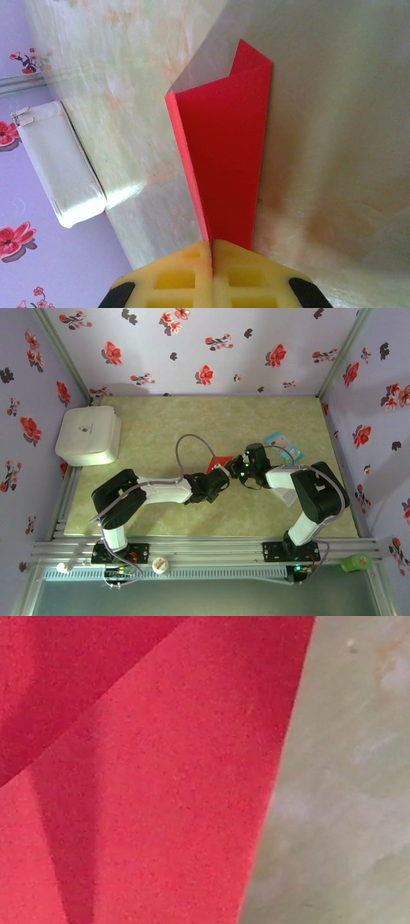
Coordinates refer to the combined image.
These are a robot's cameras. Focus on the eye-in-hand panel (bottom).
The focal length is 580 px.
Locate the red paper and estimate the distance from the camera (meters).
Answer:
(132,721), 0.102 meters

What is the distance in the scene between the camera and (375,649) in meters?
0.112

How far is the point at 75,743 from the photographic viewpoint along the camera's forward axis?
106 millimetres

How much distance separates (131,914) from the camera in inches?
4.00

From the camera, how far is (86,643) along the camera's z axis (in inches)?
4.31

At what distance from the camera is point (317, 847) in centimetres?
11.1

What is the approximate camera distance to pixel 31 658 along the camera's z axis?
0.115 metres

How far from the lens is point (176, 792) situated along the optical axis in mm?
100

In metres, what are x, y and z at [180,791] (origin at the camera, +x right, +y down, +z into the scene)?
(-0.004, 0.004, 0.100)

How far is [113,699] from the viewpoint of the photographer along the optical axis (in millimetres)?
104

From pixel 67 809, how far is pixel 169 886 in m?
0.024

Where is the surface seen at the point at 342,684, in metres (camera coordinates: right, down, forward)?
(0.026, -0.016, 0.112)

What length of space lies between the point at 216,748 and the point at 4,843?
1.89 inches

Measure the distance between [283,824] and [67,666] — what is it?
0.169 ft

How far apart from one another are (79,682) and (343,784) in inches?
2.11
